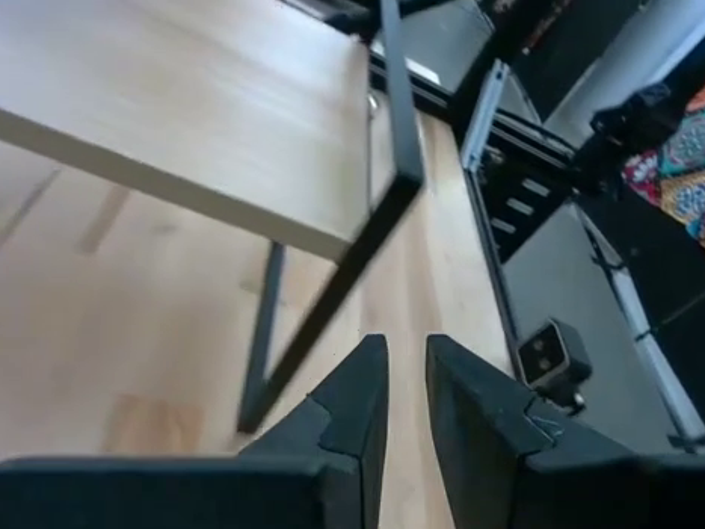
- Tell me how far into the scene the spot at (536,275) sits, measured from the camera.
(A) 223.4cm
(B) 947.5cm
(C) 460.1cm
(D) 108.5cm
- (A) 223.4cm
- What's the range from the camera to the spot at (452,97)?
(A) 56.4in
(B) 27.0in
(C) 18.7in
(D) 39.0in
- (B) 27.0in
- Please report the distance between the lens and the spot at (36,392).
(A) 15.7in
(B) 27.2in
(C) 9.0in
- (C) 9.0in
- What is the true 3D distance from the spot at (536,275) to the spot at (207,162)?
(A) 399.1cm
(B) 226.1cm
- (B) 226.1cm
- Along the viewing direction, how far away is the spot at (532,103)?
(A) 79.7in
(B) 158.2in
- (B) 158.2in
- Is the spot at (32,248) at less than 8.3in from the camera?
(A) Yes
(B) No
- (B) No
